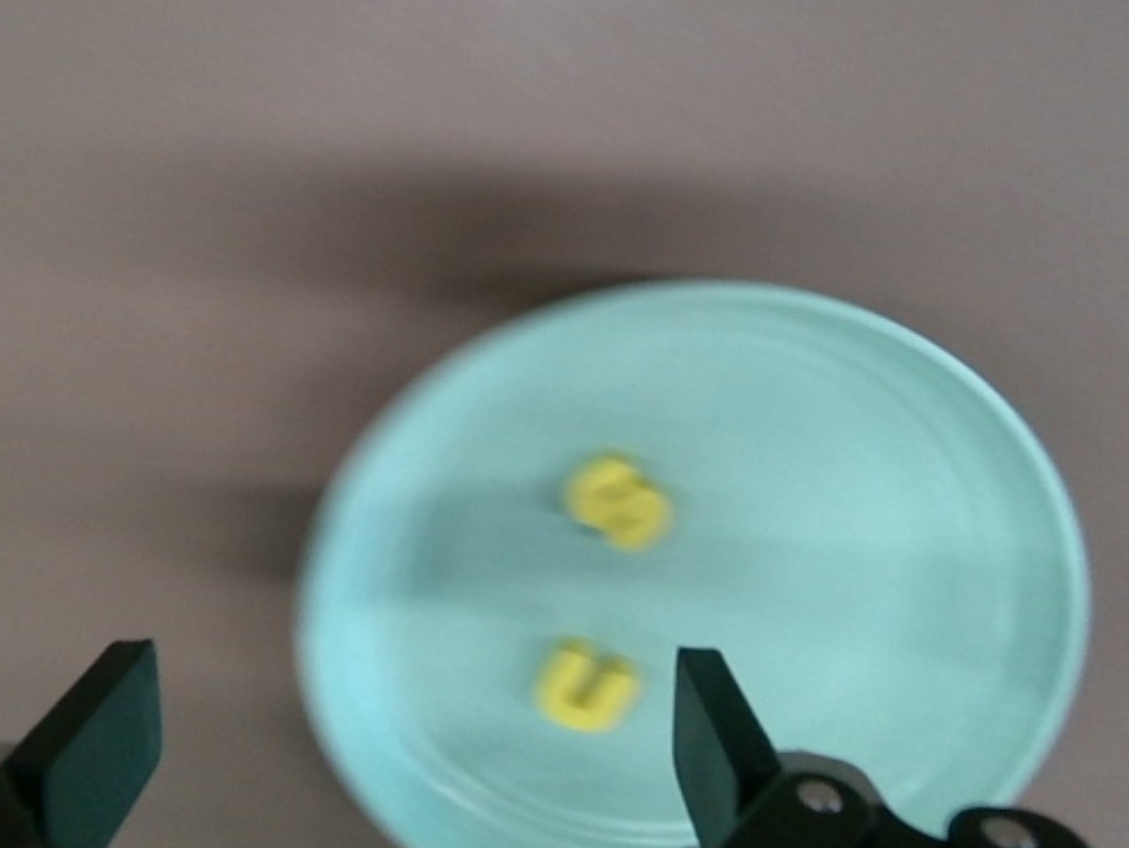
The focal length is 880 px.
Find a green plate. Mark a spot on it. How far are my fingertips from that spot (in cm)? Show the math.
Where the fingertips would meet: at (424, 669), depth ≈ 16.4 cm
Green plate: at (889, 458), depth ≈ 22.9 cm
Ahead = object depth - fingertip depth = 22.9 - 16.4 = 6.5 cm
Right of the fingertips ≈ 11.7 cm
Down from the fingertips ≈ -3.1 cm
Total distance = √(ahead² + right² + down²) = √(6.5² + 11.7² + (-3.1)²) = 13.7 cm
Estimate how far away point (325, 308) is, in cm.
22.8
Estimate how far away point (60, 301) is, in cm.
23.0
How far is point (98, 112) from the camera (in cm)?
21.5
